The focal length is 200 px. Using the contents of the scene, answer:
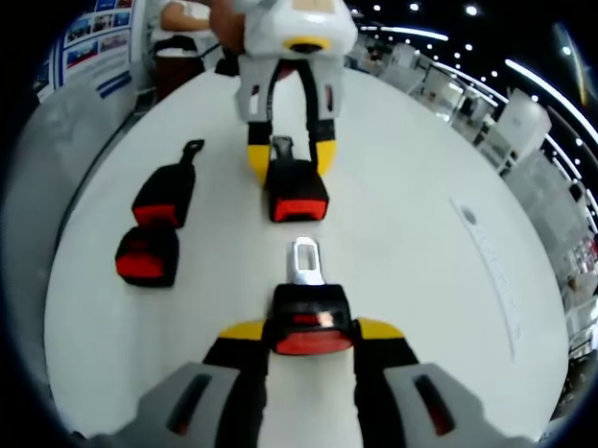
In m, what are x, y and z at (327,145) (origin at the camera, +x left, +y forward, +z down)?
(-0.027, 0.181, -0.075)

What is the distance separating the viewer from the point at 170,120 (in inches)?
11.47

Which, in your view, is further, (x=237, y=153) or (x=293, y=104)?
(x=293, y=104)

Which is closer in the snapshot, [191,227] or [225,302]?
[225,302]

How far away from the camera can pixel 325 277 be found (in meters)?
0.155

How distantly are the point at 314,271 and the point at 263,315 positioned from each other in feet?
0.164

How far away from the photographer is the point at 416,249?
0.186 metres

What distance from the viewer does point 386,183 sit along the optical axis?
0.248 metres

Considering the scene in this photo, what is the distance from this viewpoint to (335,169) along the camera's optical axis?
246 millimetres

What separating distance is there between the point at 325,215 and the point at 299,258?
55 millimetres

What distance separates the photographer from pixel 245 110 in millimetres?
147

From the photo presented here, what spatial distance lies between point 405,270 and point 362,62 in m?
5.664

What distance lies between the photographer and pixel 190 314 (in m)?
0.119

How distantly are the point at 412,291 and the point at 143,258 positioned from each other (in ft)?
0.717

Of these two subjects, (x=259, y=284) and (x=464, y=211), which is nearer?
(x=259, y=284)

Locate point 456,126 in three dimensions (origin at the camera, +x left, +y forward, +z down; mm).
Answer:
(-3718, 3313, -2388)

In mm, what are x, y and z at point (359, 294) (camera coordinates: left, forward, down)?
(-48, 149, 56)

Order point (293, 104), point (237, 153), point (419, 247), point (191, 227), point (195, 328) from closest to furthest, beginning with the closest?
point (195, 328), point (191, 227), point (419, 247), point (237, 153), point (293, 104)

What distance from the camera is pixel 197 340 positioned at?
0.109 m

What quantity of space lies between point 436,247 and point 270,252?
18.3 cm

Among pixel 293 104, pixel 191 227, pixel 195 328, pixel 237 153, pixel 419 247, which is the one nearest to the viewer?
pixel 195 328

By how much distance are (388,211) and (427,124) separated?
602 mm

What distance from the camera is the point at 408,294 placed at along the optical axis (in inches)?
6.07
